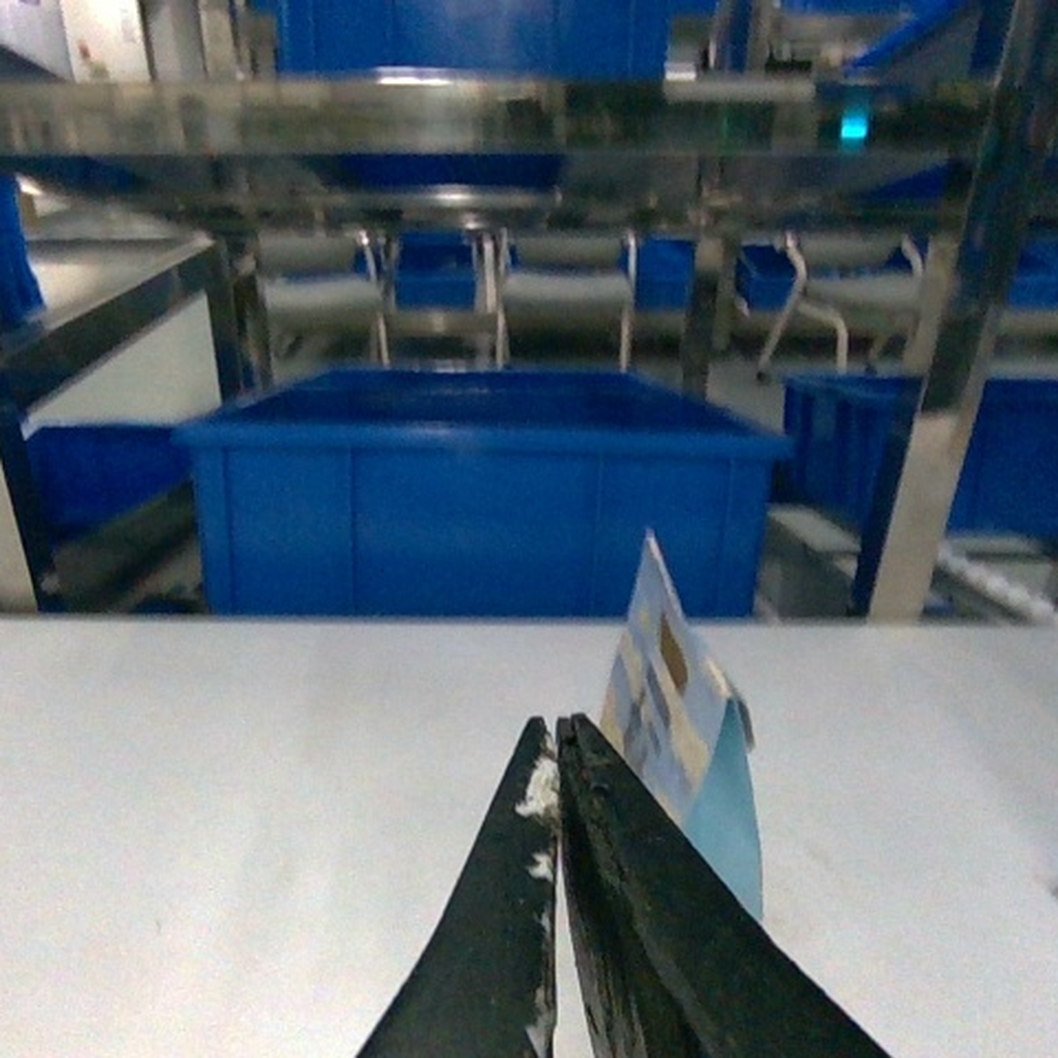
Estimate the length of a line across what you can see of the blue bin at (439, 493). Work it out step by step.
Physical size ≈ 44.2 cm
Endpoints: (197, 493), (768, 493)
Size in pixels = 768 - 197 = 571 px
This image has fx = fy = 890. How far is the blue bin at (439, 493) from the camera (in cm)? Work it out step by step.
Depth = focal length · physical size / size in pixels = 890 · 44.2 / 571 = 68.9 cm
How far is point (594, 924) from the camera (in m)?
0.087
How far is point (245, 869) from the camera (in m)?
0.440
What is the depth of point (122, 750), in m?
0.522
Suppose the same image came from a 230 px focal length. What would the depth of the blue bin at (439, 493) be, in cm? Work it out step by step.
Depth = focal length · physical size / size in pixels = 230 · 44.2 / 571 = 17.8 cm
